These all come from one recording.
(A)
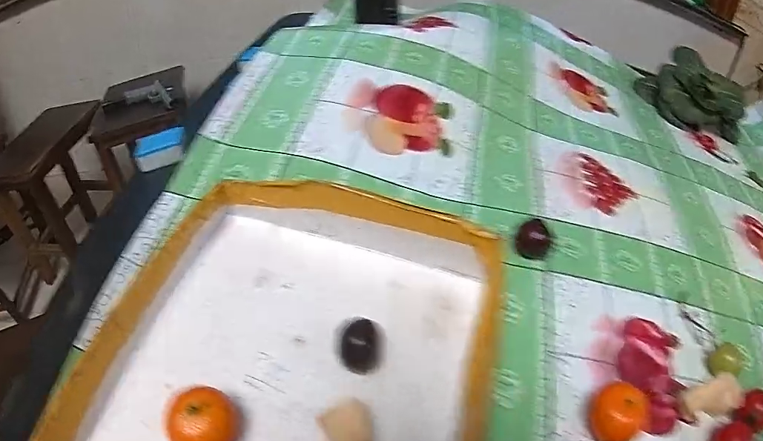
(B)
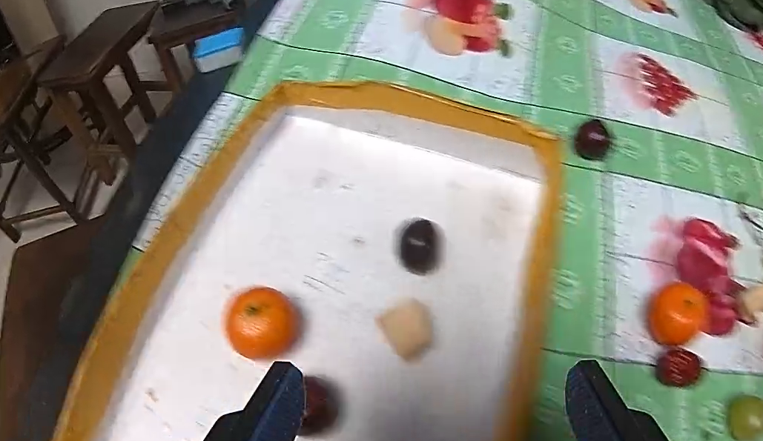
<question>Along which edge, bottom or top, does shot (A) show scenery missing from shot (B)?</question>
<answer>top</answer>
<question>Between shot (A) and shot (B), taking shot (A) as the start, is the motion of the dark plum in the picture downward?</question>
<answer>no</answer>
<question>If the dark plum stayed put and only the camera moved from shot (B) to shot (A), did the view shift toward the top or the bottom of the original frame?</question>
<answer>the top</answer>
